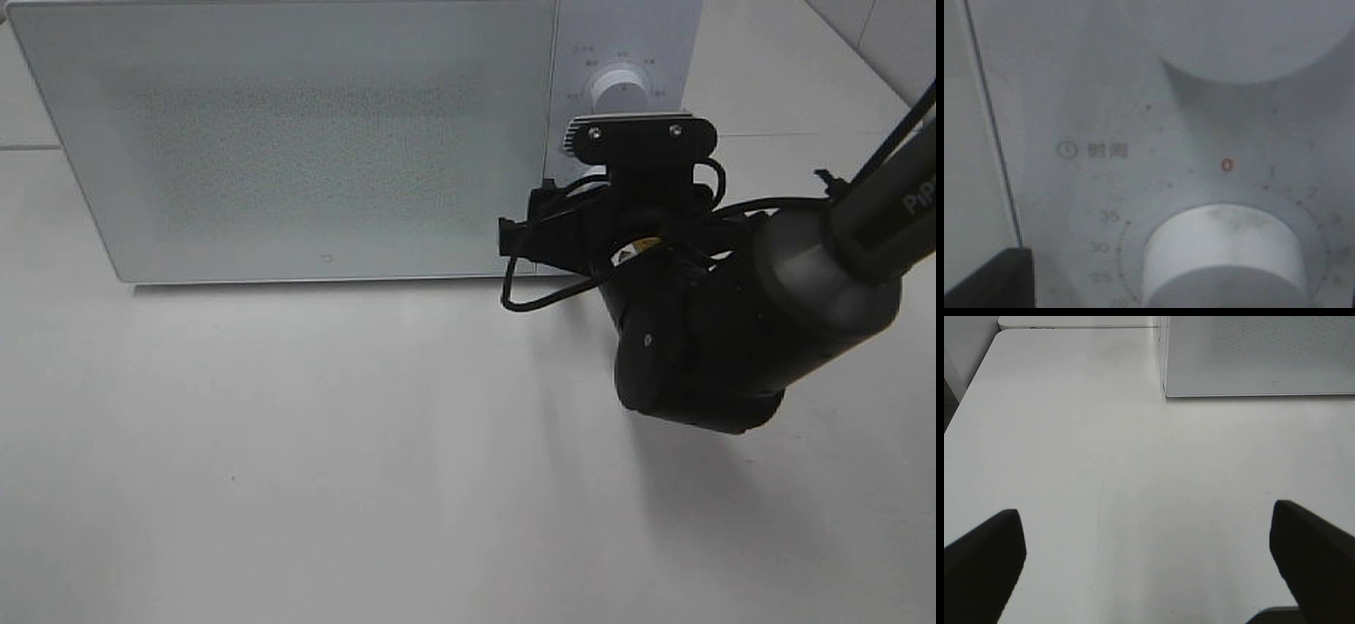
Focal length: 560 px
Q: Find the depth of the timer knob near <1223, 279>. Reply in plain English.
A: The camera sees the timer knob near <1223, 279> at a depth of 4.3 in.
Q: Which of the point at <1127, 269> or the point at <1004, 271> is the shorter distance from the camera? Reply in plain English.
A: Comparing the point at <1127, 269> and the point at <1004, 271>, the smaller distance from the camera belongs to the point at <1004, 271>.
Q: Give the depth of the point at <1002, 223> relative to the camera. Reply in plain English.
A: The point at <1002, 223> has a depth from the camera of 5.1 in.
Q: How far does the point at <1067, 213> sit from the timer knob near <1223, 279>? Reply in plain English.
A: The actual distance between the timer knob near <1223, 279> and the point at <1067, 213> is close to 1.5 in.
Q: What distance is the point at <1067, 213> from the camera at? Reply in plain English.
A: Relative to the camera, the point at <1067, 213> sits at a depth of 4.9 in.
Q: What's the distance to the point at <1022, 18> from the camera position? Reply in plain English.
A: The range from the camera to the point at <1022, 18> is 3.9 in.
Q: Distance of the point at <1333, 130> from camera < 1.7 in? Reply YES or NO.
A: NO
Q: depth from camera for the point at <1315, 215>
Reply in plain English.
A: Seen from the camera, the point at <1315, 215> lies at a depth of 4.7 in.
